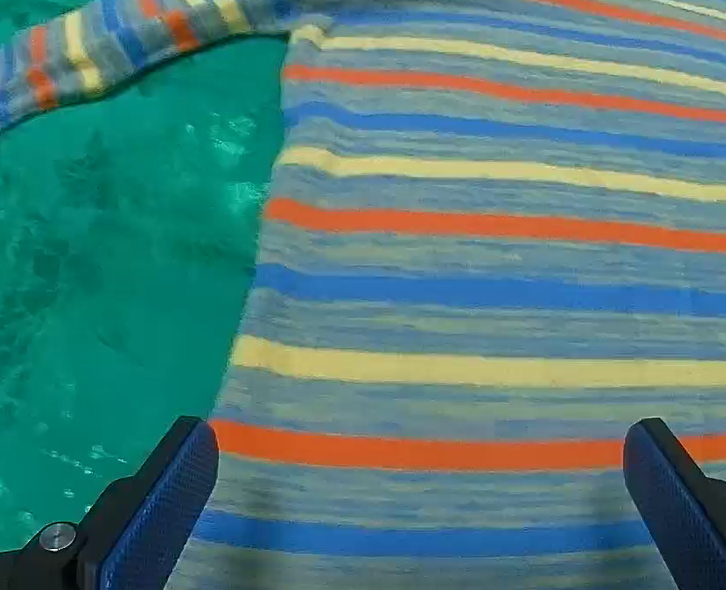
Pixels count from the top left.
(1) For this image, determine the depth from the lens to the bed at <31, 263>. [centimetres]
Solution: approximately 19.9 centimetres
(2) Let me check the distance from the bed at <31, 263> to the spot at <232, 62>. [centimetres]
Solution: approximately 13.6 centimetres
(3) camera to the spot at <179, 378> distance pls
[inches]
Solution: approximately 6.8 inches
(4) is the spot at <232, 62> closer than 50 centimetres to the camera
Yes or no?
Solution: yes
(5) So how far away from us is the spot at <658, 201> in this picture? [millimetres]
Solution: approximately 186 millimetres
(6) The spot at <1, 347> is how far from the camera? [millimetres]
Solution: approximately 181 millimetres
